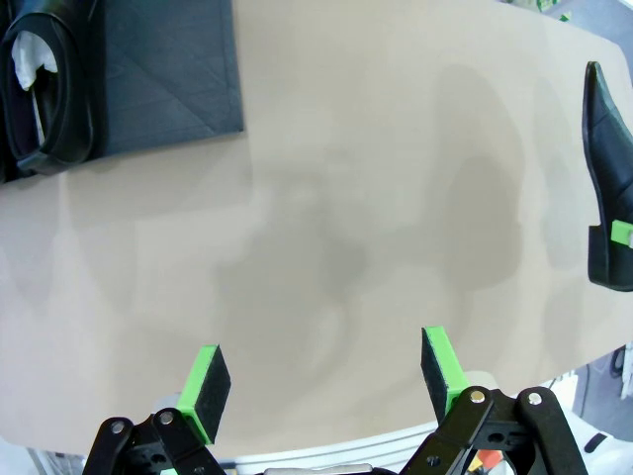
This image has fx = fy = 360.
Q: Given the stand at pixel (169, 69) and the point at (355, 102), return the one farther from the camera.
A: point at (355, 102)
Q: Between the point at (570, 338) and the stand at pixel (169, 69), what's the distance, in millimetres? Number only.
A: 659
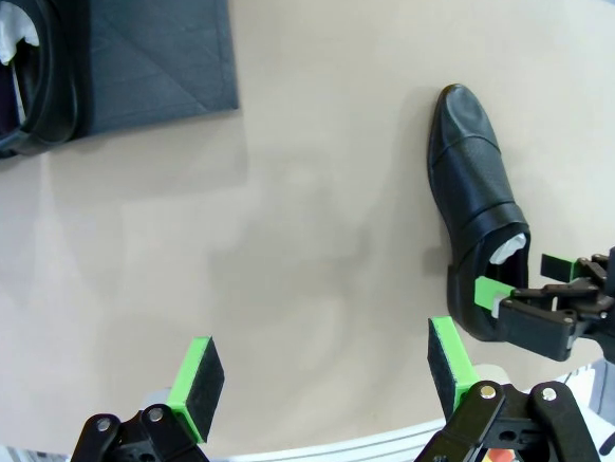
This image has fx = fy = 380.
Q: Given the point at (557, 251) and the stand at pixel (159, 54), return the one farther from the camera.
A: point at (557, 251)
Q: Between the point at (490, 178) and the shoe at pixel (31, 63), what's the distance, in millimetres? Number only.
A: 431
